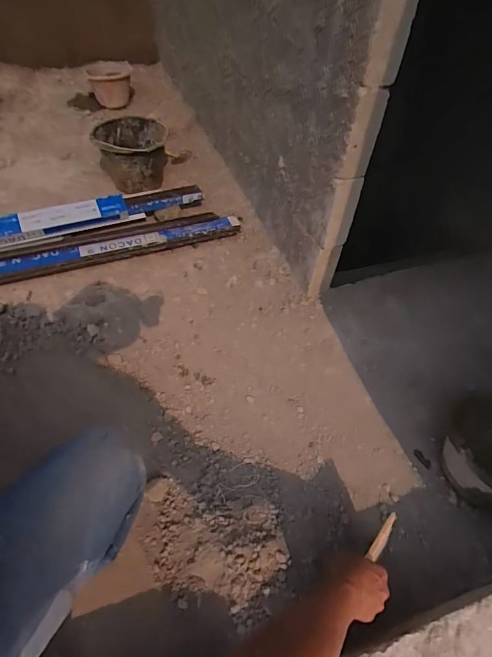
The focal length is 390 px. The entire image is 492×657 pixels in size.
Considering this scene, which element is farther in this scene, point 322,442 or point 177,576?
point 322,442

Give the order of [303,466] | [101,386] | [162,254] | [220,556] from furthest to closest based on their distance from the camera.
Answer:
[162,254] → [101,386] → [303,466] → [220,556]

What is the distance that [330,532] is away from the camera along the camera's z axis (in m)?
0.795

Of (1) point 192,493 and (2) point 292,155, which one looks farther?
(2) point 292,155

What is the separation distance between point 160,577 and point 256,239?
1.085 m

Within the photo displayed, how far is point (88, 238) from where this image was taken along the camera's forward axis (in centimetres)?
128.7

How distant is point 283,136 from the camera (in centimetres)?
113.4

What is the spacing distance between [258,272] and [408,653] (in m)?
1.039

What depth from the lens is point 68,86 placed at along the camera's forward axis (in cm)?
217.9

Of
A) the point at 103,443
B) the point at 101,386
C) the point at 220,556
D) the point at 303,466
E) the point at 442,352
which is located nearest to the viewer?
the point at 103,443

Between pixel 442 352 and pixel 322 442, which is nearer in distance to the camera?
pixel 322 442

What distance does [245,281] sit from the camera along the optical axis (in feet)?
4.286

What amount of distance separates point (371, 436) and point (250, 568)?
44.0cm

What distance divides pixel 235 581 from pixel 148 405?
44.1cm

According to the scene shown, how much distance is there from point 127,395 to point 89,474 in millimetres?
439

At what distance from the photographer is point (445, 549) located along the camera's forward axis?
0.791 metres

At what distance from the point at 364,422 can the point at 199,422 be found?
1.383 ft

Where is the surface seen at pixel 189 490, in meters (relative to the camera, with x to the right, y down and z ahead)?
(-0.122, 0.347, 0.827)

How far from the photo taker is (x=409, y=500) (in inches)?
33.84

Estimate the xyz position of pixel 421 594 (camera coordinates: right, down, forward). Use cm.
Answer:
(33.7, 51.0, 73.9)

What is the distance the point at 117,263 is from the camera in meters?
1.328

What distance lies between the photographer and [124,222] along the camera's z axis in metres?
1.365

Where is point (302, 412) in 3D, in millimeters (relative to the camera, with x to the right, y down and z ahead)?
(147, 218, 1000)
